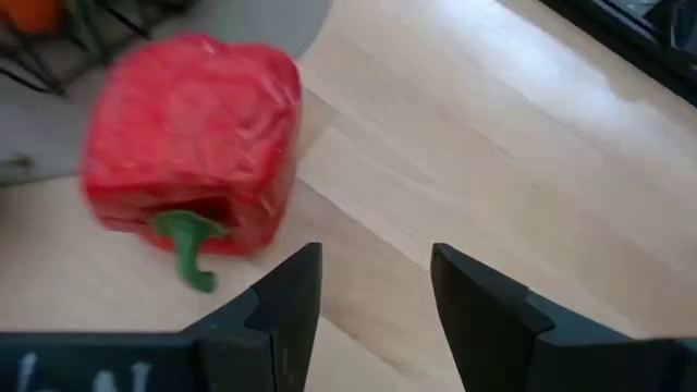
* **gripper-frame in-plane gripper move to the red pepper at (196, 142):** Left 55 millimeters, up 34 millimeters.
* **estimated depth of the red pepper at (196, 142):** 103 millimeters.
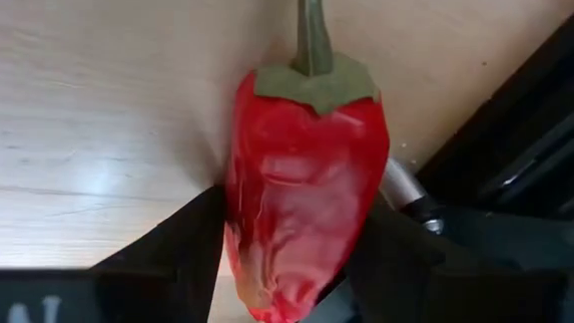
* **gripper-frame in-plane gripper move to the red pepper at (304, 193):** Right 1 millimeter, up 20 millimeters.
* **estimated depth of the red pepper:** 73 millimeters.
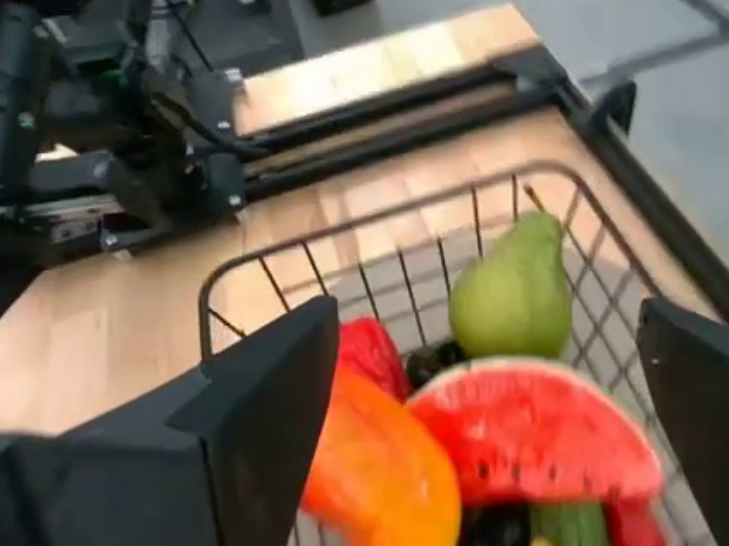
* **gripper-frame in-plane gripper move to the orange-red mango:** Left 37 millimeters, down 119 millimeters.
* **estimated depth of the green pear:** 309 millimeters.
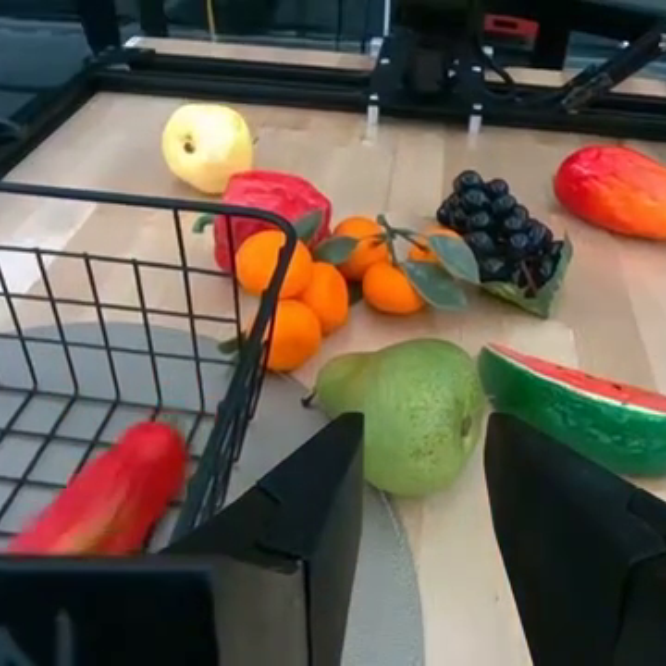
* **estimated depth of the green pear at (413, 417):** 278 millimeters.
